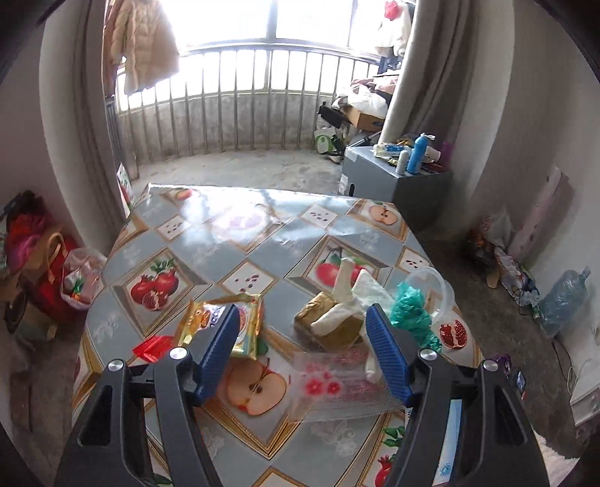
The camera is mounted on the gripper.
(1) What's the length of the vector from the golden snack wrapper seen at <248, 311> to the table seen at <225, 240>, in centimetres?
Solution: The distance is about 16.3 centimetres.
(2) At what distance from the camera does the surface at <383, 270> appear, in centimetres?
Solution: Approximately 36.6 centimetres.
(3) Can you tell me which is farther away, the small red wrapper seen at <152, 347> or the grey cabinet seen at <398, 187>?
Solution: My answer is the grey cabinet.
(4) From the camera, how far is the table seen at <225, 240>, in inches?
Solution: I'd say 15.3 inches.
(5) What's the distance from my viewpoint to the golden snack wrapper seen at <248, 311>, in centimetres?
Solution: Depth: 27.2 centimetres.
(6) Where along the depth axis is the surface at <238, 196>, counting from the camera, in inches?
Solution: The surface at <238, 196> sits about 19.3 inches away.
